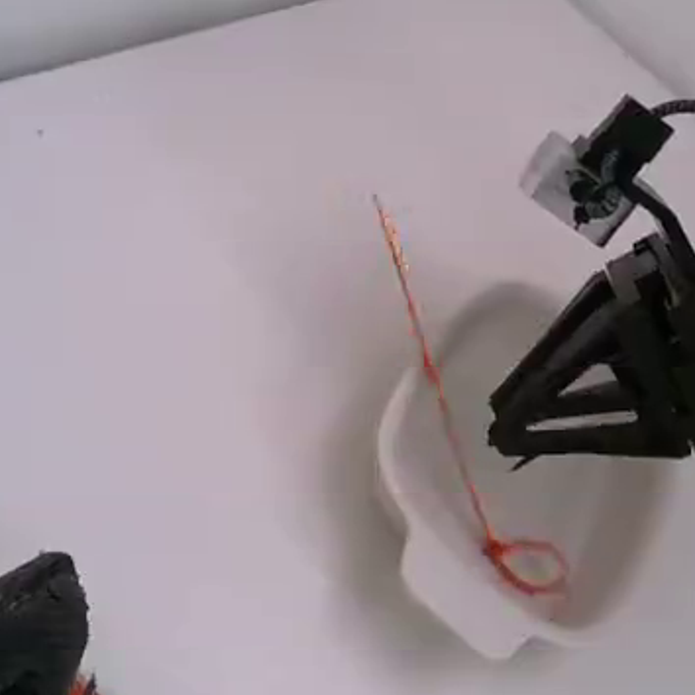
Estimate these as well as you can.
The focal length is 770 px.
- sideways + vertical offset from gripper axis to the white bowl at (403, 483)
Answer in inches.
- 0.9 in to the left; 5.1 in down.
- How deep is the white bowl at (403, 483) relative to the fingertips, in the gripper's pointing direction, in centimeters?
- 18.2 cm.
